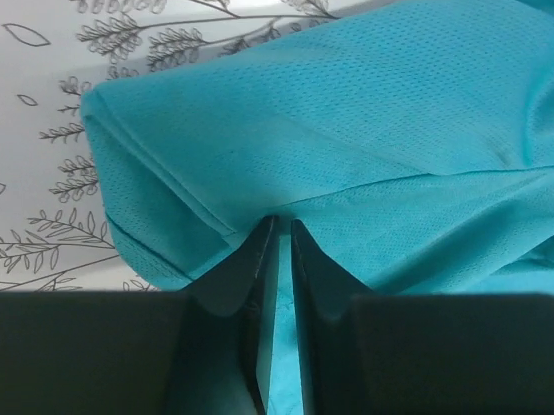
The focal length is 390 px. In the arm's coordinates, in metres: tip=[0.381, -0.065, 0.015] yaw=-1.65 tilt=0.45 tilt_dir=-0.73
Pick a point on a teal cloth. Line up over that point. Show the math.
Teal cloth: at (434, 132)
Going straight down, the gripper lands at: (281, 226)
Offset right in the image ≈ 0.052 m
Offset up in the image ≈ 0.037 m
Image right, in the arm's axes = (cos(yaw), sin(yaw)) = (cos(-1.65), sin(-1.65)) = (-0.079, -0.997)
Image up, in the arm's axes = (-sin(yaw), cos(yaw)) = (0.997, -0.079)
Move = offset right × image right + offset up × image up = 0.052 × (-0.079, -0.997) + 0.037 × (0.997, -0.079) = (0.033, -0.055) m
Goal = tip + move = (0.381, -0.065) + (0.033, -0.055) = (0.414, -0.120) m
Length of the move = √(0.033² + (-0.055)²) = 0.064 m
Lined up to begin with (within 0.02 m)? 0.064 ≥ 0.02, so no
